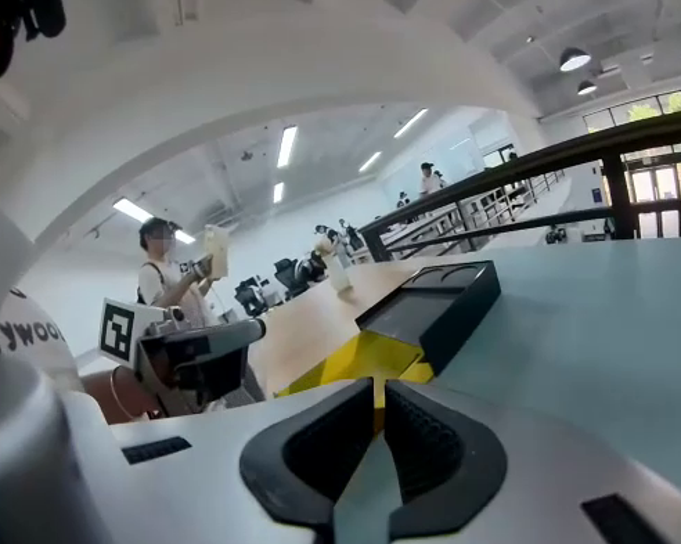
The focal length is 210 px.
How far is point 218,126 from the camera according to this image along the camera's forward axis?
122.4 cm

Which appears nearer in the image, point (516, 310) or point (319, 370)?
point (516, 310)

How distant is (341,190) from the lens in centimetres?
552.5

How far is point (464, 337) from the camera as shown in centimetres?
29.4

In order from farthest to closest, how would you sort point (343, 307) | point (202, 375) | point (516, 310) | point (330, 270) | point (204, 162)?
1. point (204, 162)
2. point (330, 270)
3. point (343, 307)
4. point (516, 310)
5. point (202, 375)

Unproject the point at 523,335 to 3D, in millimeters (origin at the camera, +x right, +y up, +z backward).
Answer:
(267, -96, -229)

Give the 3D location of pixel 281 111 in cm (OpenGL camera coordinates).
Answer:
(-49.4, 122.0, -139.3)

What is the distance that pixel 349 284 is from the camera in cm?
111.5

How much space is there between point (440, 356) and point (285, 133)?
131.89 inches

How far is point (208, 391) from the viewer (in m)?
0.223

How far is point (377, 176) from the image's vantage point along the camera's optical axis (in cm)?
567.6

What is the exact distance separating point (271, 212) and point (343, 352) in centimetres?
541.7

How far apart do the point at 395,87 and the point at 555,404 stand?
2564 mm

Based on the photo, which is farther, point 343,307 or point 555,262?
point 343,307

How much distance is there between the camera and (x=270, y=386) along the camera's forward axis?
50.8 centimetres

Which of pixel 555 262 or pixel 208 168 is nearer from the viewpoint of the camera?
pixel 555 262

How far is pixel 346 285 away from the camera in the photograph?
3.639 feet

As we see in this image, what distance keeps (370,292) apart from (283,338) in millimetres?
402

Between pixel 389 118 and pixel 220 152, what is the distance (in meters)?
3.667

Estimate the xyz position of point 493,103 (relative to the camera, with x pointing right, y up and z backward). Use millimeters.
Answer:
(2496, 3001, -2424)

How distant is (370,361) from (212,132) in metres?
1.732

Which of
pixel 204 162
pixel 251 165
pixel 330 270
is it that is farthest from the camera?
pixel 251 165

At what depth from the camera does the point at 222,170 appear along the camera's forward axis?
3.705m
